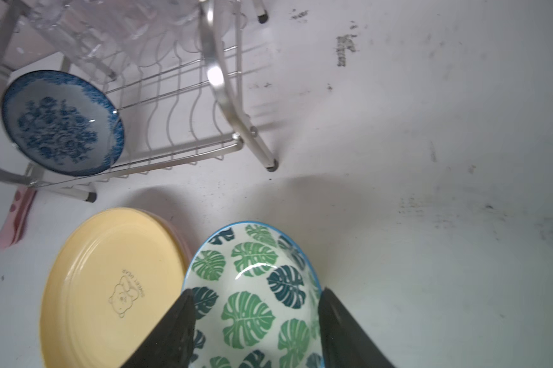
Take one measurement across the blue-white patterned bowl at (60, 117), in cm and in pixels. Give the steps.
True size ≈ 10.9 cm
Opposite edges: (40, 164), (85, 81)
Size in the image = sqrt((85 - 40)^2 + (164 - 81)^2) = 94 px
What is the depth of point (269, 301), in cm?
19.6
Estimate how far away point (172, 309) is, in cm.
7.9
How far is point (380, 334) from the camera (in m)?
0.192
